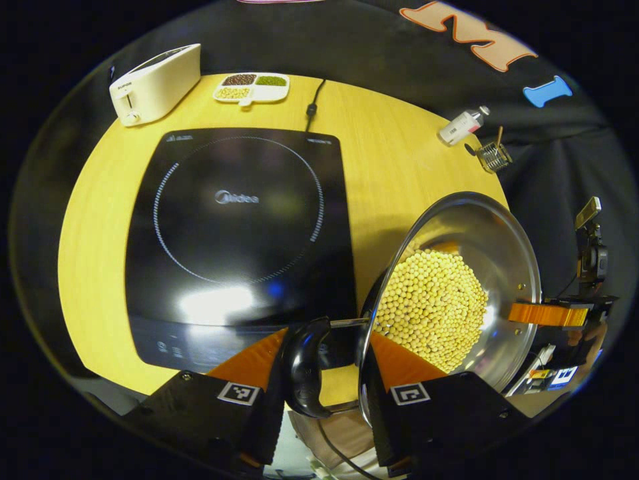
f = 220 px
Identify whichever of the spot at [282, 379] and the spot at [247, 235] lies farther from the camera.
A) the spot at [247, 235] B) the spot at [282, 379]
A
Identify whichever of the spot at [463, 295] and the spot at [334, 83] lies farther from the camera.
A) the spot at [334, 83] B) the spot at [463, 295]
A
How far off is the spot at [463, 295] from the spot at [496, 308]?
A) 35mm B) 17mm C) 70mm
C
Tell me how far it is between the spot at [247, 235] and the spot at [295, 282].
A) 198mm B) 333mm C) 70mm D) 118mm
C
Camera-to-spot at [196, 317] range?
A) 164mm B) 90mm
A
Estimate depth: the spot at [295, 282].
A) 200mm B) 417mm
A
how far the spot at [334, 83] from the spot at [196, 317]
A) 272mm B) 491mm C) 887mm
B
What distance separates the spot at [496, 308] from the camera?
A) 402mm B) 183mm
B
